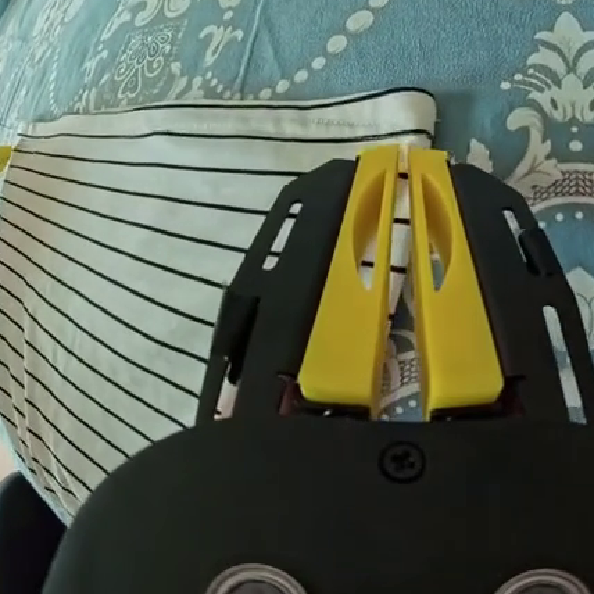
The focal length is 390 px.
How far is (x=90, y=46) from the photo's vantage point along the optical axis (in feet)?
1.512

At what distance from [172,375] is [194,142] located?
0.572 ft

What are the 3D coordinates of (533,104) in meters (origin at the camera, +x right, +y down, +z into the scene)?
(0.131, -0.102, 0.170)

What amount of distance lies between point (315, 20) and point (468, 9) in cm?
12.5

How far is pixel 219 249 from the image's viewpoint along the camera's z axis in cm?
26.8

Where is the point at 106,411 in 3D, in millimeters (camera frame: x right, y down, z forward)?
(-170, 109, 338)

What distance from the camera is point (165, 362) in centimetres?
29.3

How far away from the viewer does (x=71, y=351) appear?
37.3 centimetres

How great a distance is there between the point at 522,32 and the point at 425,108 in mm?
84

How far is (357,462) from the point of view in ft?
0.182

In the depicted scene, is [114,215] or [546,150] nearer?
[546,150]

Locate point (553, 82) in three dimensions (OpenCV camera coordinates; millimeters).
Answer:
(143, -115, 162)

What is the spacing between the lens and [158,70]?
358mm

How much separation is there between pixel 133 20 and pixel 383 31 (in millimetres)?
371

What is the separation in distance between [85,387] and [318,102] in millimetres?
331

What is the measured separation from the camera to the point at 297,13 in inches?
10.42

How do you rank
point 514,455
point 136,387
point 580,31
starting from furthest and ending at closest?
1. point 136,387
2. point 580,31
3. point 514,455

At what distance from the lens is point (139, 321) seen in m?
0.311

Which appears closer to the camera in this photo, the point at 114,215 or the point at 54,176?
the point at 114,215

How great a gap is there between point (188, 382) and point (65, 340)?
0.608ft

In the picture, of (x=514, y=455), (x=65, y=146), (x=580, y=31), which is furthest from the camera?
(x=65, y=146)

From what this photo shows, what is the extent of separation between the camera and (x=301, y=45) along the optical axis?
25.9 centimetres

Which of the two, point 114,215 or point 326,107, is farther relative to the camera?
point 114,215
